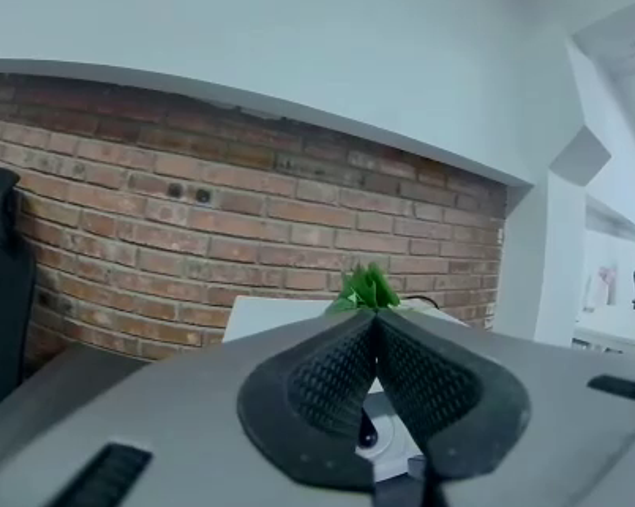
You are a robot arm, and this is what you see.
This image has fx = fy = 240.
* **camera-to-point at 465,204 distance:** 726 mm
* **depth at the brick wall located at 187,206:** 559 mm
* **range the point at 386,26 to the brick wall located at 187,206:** 710 mm
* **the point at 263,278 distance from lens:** 621 mm
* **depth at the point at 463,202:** 725 mm
